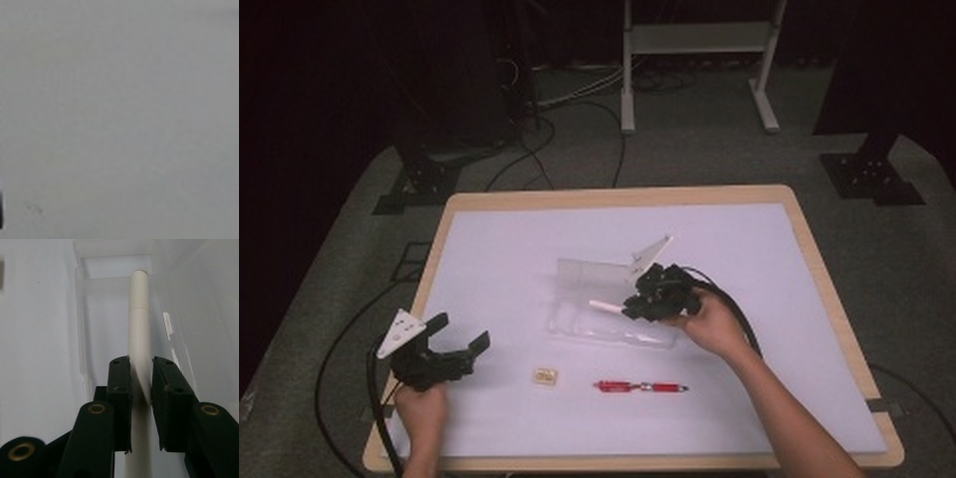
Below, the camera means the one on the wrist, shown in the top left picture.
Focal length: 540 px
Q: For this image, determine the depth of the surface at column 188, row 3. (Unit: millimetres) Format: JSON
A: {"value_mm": 283}
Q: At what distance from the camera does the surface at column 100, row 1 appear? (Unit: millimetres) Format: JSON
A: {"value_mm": 277}
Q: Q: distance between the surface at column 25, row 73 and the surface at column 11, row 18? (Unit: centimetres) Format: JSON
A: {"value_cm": 4.2}
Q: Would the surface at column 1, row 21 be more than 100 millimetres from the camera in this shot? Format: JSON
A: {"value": true}
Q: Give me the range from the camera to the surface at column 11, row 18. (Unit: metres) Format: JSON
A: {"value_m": 0.259}
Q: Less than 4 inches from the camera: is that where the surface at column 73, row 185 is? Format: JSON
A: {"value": false}
